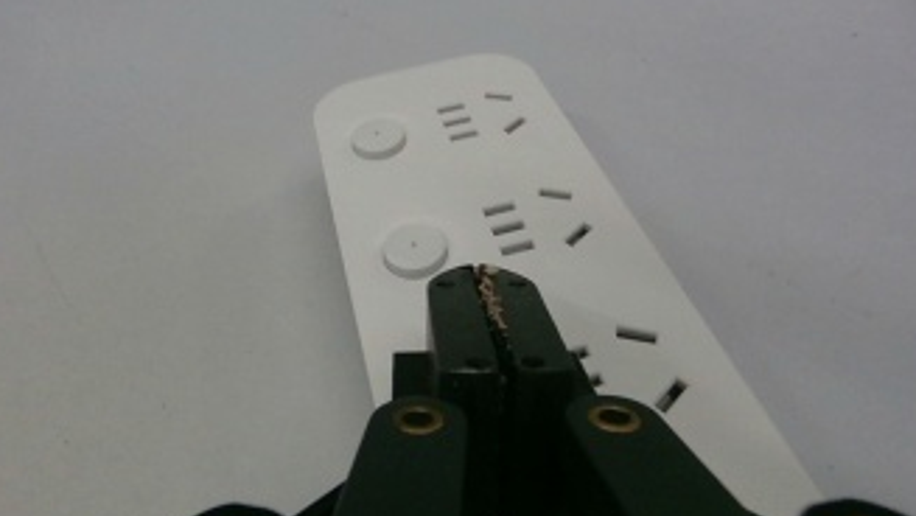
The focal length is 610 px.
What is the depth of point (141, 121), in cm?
23.4
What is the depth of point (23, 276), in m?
0.187
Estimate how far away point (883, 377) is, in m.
0.142
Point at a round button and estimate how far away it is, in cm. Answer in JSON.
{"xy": [418, 242], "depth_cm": 13.8}
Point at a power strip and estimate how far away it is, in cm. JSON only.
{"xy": [466, 183], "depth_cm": 15.1}
